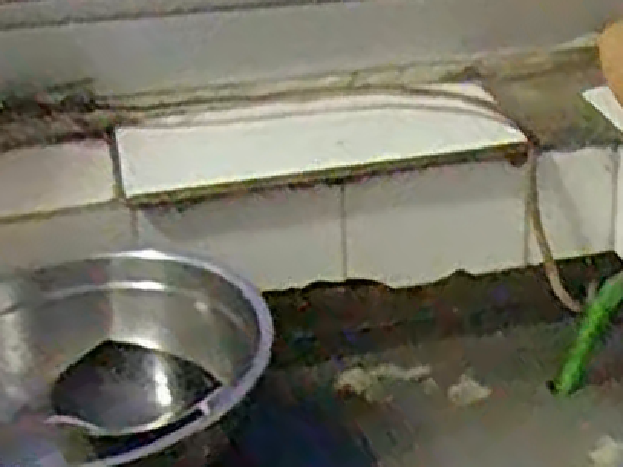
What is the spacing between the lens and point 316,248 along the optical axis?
883mm

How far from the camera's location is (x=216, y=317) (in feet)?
2.576

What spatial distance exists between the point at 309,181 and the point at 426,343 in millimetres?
191

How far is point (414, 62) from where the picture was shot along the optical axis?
0.941m

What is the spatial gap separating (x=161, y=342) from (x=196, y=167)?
0.588 feet

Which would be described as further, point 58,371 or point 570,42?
point 570,42

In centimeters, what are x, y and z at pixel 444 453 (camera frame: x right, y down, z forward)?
(11.0, 18.2, 93.2)

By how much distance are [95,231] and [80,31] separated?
0.524 ft

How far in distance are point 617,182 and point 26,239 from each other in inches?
18.00

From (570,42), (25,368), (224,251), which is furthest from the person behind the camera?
(570,42)

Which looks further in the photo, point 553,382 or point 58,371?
point 553,382

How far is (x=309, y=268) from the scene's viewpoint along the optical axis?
35.07 inches

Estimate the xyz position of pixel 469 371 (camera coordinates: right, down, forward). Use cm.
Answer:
(13.1, 11.5, 93.5)

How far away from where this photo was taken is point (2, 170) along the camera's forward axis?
34.11 inches

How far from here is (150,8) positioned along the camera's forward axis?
901 millimetres

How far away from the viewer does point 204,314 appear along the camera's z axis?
0.782 metres

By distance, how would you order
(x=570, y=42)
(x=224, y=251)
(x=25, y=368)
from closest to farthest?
(x=25, y=368) < (x=224, y=251) < (x=570, y=42)

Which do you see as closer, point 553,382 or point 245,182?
point 245,182

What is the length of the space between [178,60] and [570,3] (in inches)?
13.11

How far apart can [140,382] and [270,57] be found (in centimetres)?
30.3

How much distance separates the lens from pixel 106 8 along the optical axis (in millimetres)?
896

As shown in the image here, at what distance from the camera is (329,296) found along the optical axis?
0.910 m

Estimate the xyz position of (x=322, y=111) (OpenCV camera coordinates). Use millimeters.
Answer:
(9, -99, 911)
